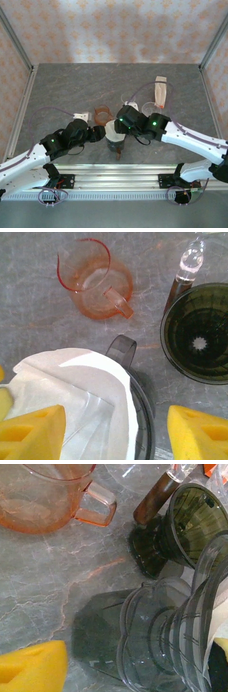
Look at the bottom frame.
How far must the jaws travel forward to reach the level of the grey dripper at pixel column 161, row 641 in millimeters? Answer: Approx. 57 mm
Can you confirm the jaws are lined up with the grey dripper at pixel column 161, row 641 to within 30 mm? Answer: No
